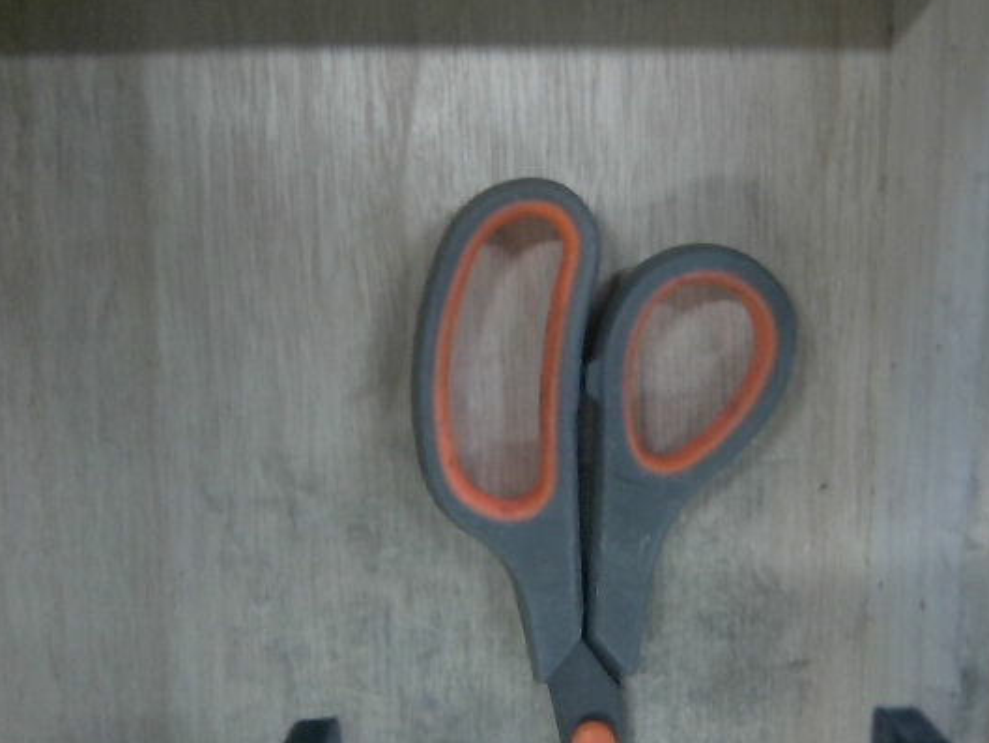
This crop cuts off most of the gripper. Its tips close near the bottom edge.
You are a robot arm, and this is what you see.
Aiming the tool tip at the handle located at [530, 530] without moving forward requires 13 millimeters left and 33 millimeters up.
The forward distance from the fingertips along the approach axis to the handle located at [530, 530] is 23 millimeters.
